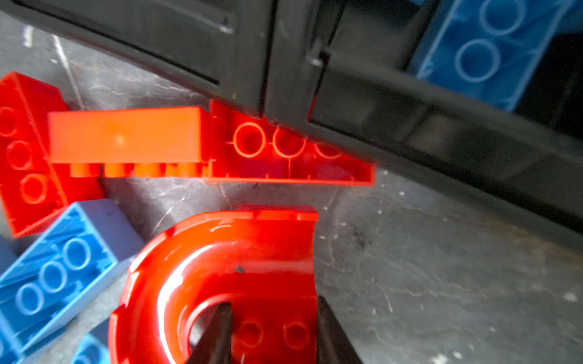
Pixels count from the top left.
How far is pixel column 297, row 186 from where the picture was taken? 0.107 m
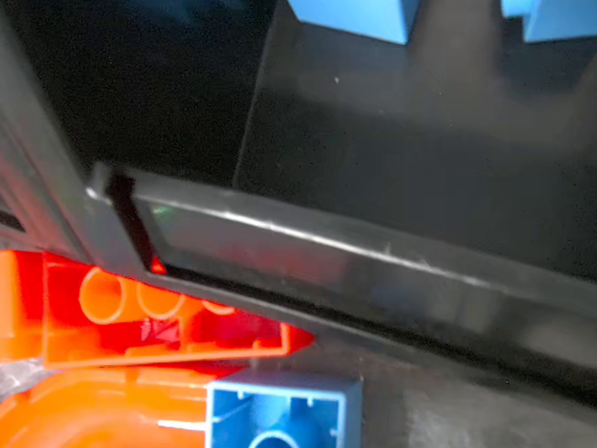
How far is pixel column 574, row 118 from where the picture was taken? 0.099 m
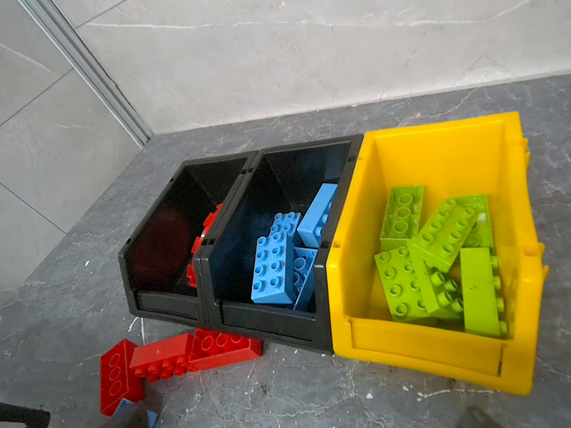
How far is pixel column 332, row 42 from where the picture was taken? 0.482 m
